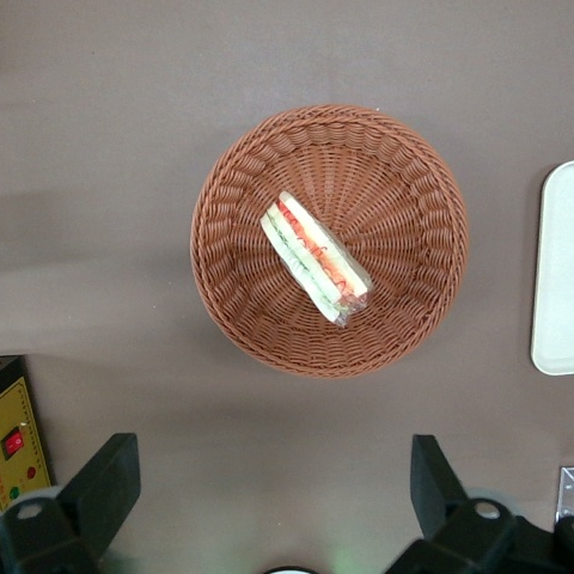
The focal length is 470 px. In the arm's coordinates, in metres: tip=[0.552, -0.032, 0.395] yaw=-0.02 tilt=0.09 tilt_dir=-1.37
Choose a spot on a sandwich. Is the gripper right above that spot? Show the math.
Sandwich: pixel (316, 257)
Going straight down, the gripper lands at: (292, 266)
Gap right in the image ≈ 0.024 m
Gap up in the image ≈ 0.009 m
Image right, in the arm's axes = (cos(yaw), sin(yaw)) = (cos(-0.02), sin(-0.02)) = (1.000, -0.020)
Image up, in the arm's axes = (-sin(yaw), cos(yaw)) = (0.020, 1.000)
Move = gap right × image right + gap up × image up = 0.024 × (1.000, -0.020) + 0.009 × (0.020, 1.000) = (0.024, 0.009) m
Goal = tip + move = (0.552, -0.032) + (0.024, 0.009) = (0.576, -0.023) m
Length of the move = √(0.024² + 0.009²) = 0.026 m
Lined up (within 0.02 m)? 0.026 ≥ 0.02, so no
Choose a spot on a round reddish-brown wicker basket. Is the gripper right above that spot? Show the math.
Round reddish-brown wicker basket: pixel (405, 179)
Going straight down, the gripper lands at: (292, 266)
Gap right in the image ≈ 0.125 m
Gap up in the image ≈ 0.082 m
Image right, in the arm's axes = (cos(yaw), sin(yaw)) = (cos(-0.02), sin(-0.02)) = (1.000, -0.020)
Image up, in the arm's axes = (-sin(yaw), cos(yaw)) = (0.020, 1.000)
Move = gap right × image right + gap up × image up = 0.125 × (1.000, -0.020) + 0.082 × (0.020, 1.000) = (0.127, 0.080) m
Goal = tip + move = (0.552, -0.032) + (0.127, 0.080) = (0.679, 0.048) m
Length of the move = √(0.127² + 0.080²) = 0.150 m
Lined up (within 0.02 m)? 0.150 ≥ 0.02, so no
